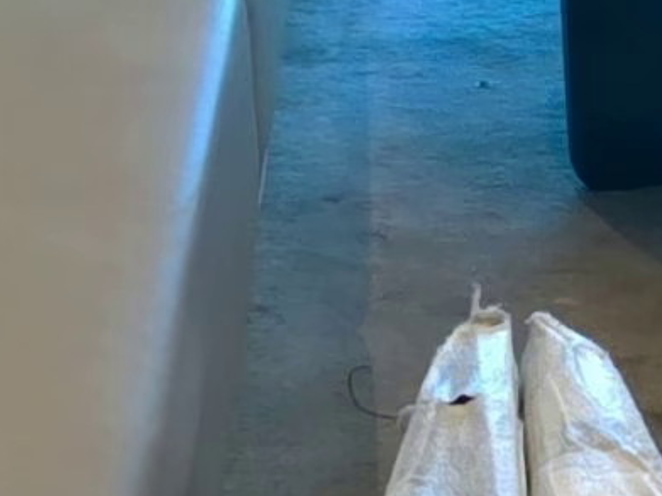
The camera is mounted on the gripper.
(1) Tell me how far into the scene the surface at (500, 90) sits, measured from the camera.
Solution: About 1.80 metres from the camera.
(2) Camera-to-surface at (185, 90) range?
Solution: 0.84 metres from the camera.
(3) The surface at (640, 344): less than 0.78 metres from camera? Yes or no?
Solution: no
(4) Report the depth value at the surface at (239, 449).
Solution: 1.12 metres, roughly.
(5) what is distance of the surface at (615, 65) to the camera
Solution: I'd say 1.40 metres.
